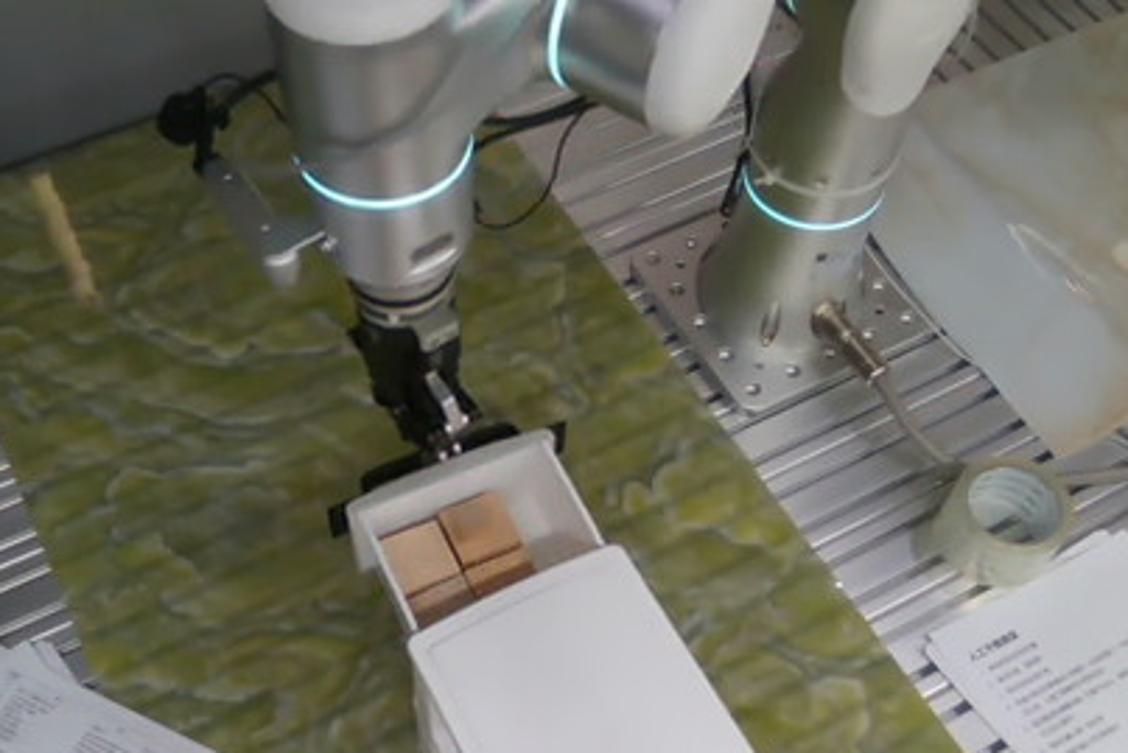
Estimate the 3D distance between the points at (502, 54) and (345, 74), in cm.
9.1
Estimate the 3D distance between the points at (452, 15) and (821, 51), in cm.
45.6
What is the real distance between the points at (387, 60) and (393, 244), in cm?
13.2
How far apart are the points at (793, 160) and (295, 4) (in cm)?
58.0
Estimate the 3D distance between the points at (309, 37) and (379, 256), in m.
0.15
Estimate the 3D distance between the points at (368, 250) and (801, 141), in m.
0.47
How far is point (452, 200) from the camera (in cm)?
72.4
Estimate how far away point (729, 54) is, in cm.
65.4
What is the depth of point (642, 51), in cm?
64.9
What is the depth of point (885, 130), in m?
1.03
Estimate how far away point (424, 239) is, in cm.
73.1
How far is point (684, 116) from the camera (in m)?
0.67
